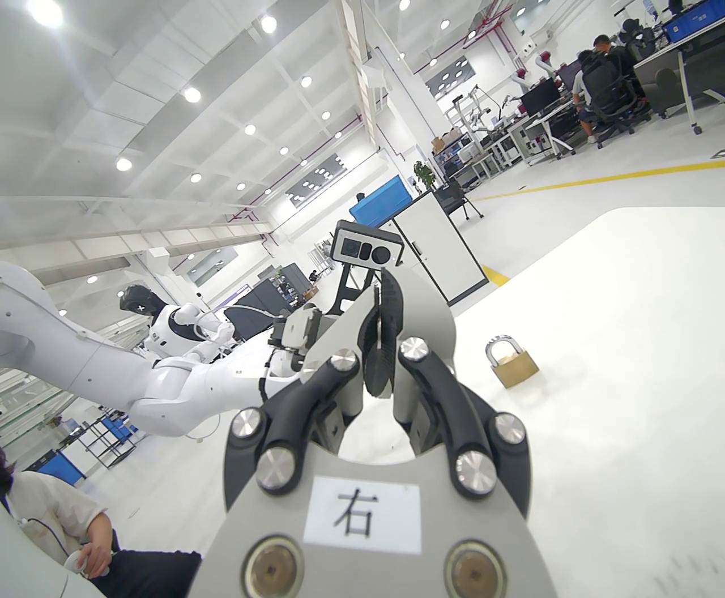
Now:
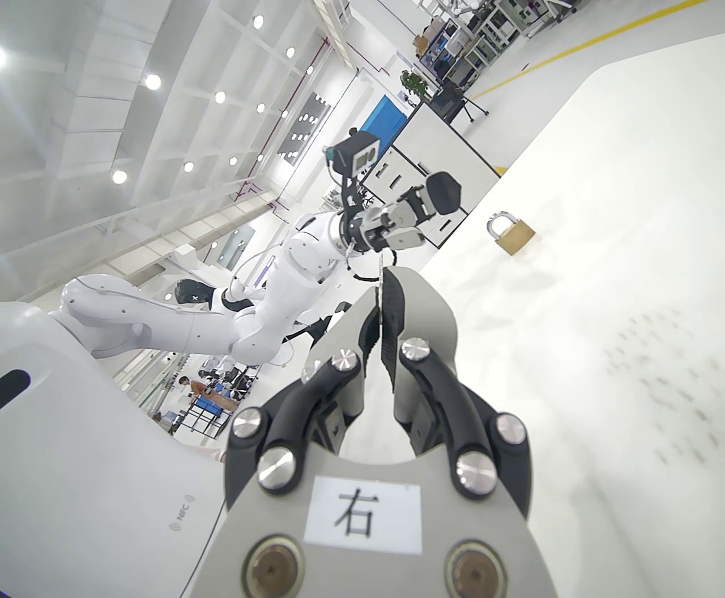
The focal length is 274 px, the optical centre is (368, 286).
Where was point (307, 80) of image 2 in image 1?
[333, 142]
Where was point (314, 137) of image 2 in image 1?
[323, 189]
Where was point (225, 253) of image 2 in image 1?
[198, 268]
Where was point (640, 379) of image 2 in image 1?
out of view
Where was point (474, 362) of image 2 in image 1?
hidden
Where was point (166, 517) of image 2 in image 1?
out of view
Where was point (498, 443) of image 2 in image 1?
on the gripper
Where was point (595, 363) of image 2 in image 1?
out of view
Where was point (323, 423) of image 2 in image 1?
on the gripper
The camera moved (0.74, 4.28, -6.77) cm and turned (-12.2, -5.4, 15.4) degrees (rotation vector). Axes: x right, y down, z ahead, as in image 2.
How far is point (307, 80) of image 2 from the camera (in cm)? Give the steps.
Match in image 1: (333, 142)
Lens distortion: small
Without the rotation = (333, 142) rotated by (12.2, 5.4, -15.4) degrees = (305, 74)
Parallax in y = 74 - 80 = -6 px, too small to triangulate
Depth by eye ≈ 519.7 cm
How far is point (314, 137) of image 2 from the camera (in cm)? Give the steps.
Match in image 1: (323, 189)
Lens distortion: small
Without the rotation = (323, 189) rotated by (12.2, 5.4, -15.4) degrees = (312, 134)
Parallax in y = 134 - 137 = -3 px, too small to triangulate
Depth by eye ≈ 549.9 cm
